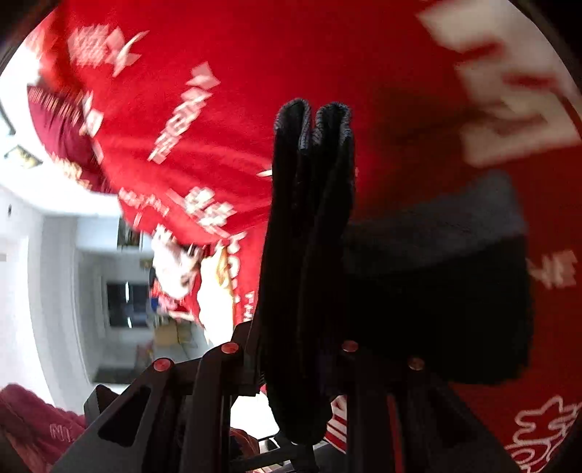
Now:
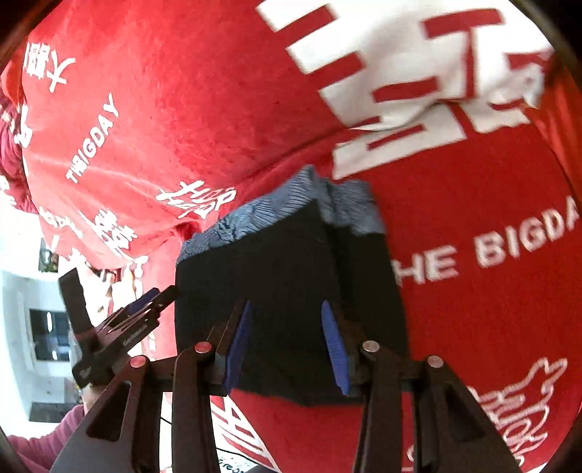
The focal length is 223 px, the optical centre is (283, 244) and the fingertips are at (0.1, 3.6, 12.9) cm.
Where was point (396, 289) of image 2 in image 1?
[529, 291]
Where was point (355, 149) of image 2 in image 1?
[482, 134]
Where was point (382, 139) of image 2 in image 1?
[507, 127]
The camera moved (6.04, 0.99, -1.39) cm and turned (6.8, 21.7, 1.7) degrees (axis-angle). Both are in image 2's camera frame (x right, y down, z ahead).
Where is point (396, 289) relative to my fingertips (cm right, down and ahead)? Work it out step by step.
In image 1: (529, 291)
Lens distortion: too large to triangulate
Depth ≈ 17.6 cm
Right of the camera ≈ 9.9 cm
Down from the camera ≈ 3.9 cm
Offset = (right, down, depth) − fingertips = (9.9, 3.9, 17.6) − (0.1, 3.6, 12.9) = (9.8, 0.3, 4.7) cm
Between the fingers? no
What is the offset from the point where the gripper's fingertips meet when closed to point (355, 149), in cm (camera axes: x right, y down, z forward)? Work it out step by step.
In image 1: (482, 134)
Lens distortion: too large to triangulate
Depth ≈ 24.3 cm
Right of the camera ≈ 8.8 cm
Down from the camera ≈ -11.6 cm
Offset = (right, down, depth) − fingertips = (8.8, -11.6, 24.3) − (0.1, 3.6, 12.9) = (8.7, -15.2, 11.4) cm
Between the fingers? no
